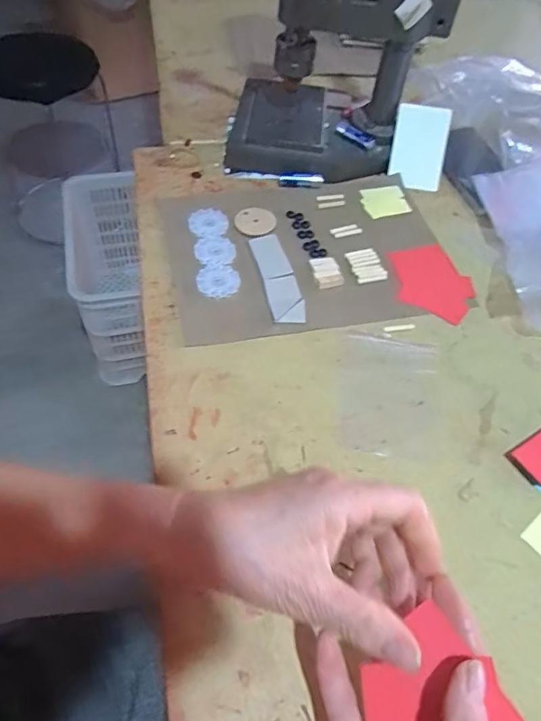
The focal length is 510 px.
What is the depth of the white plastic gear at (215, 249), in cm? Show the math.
Edge pixels: (193, 251), (236, 251)
Physical size ≈ 4.2 cm
Apparent size = 236 − 193 = 43 px
Distance = focal length × physical size ÷ apparent size = 510 × 4.2 ÷ 43 = 49.8 cm
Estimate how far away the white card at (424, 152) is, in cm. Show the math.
Edge pixels: (426, 105), (411, 189)
Physical size ≈ 9.8 cm
Apparent size = √((426 − 411)² + (189 − 105)²) = 85 px
Distance = focal length × physical size ÷ apparent size = 510 × 9.8 ÷ 85 = 58.8 cm
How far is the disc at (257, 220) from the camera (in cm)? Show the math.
Edge pixels: (234, 222), (276, 222)
Physical size ≈ 4.4 cm
Apparent size = 276 − 234 = 42 px
Distance = focal length × physical size ÷ apparent size = 510 × 4.4 ÷ 42 = 53.4 cm
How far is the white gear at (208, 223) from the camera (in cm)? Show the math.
Edge pixels: (187, 223), (229, 223)
Physical size ≈ 4.2 cm
Apparent size = 229 − 187 = 42 px
Distance = focal length × physical size ÷ apparent size = 510 × 4.2 ÷ 42 = 51.0 cm
